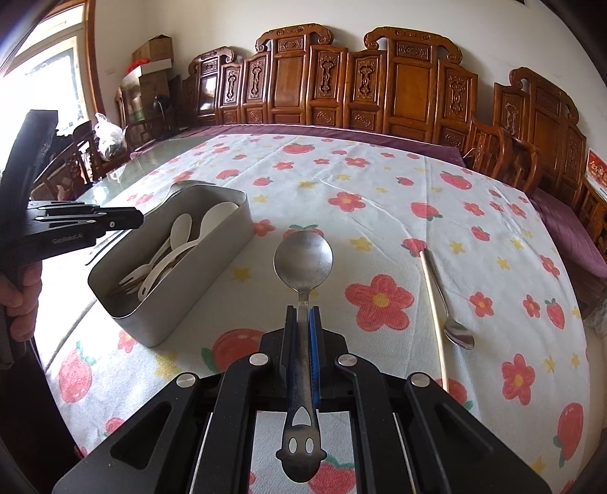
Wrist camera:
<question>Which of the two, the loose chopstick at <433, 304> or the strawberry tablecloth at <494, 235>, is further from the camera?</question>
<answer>strawberry tablecloth</answer>
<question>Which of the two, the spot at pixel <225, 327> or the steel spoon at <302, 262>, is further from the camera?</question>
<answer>spot at pixel <225, 327></answer>
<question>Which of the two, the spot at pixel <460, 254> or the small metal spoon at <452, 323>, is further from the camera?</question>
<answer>spot at pixel <460, 254></answer>
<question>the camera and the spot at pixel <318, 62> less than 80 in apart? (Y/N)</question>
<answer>Y</answer>
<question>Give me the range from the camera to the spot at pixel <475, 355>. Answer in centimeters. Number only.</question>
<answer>16.0</answer>
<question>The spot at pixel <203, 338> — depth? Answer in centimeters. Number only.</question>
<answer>19.4</answer>
